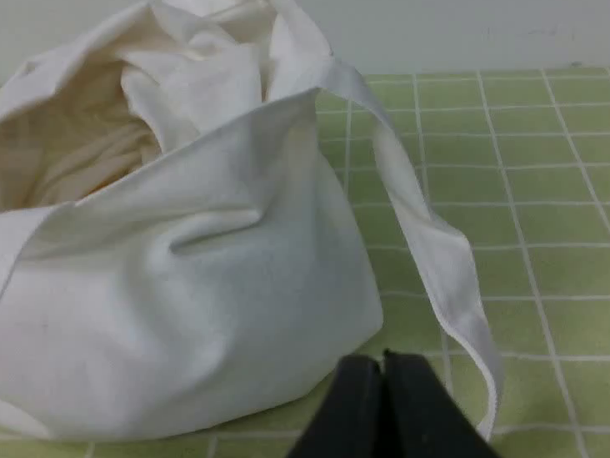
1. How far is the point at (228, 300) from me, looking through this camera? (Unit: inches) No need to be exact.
The point at (228, 300) appears at a camera distance of 11 inches.
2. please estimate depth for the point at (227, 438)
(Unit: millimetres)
The z-distance from the camera to the point at (227, 438) is 313 millimetres.
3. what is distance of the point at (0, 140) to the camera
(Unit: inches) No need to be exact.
The distance between the lens and the point at (0, 140) is 14 inches.
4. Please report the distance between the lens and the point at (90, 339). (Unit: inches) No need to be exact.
Relative to the camera, the point at (90, 339) sits at a depth of 11 inches.
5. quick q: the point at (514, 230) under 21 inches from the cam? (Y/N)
Y.
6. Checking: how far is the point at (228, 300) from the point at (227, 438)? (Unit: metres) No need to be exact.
The Euclidean distance from the point at (228, 300) to the point at (227, 438) measures 0.07 metres.
